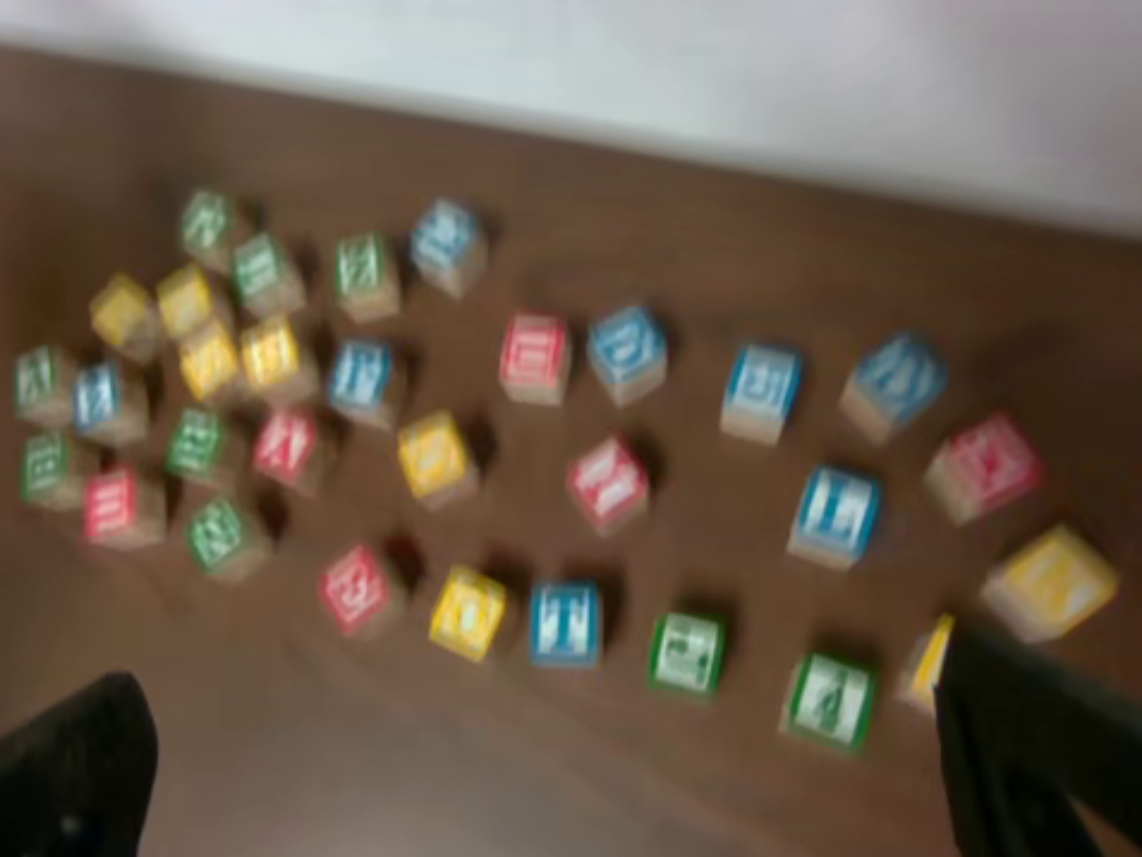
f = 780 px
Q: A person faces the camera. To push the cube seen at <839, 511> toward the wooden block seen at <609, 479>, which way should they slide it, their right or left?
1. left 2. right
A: 2
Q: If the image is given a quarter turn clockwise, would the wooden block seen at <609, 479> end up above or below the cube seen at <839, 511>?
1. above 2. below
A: 1
